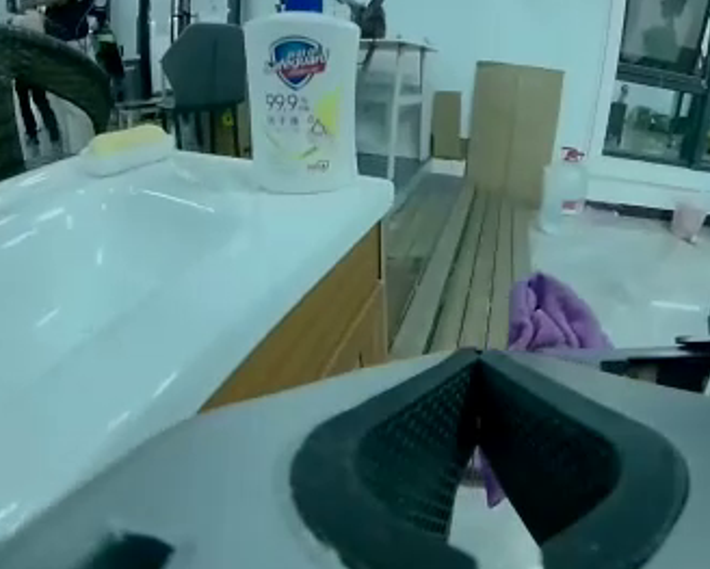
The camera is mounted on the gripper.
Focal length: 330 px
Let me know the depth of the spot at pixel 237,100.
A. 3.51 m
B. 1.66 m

B

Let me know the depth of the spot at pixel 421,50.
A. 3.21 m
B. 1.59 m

B

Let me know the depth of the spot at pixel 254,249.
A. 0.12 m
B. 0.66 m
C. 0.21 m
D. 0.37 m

C

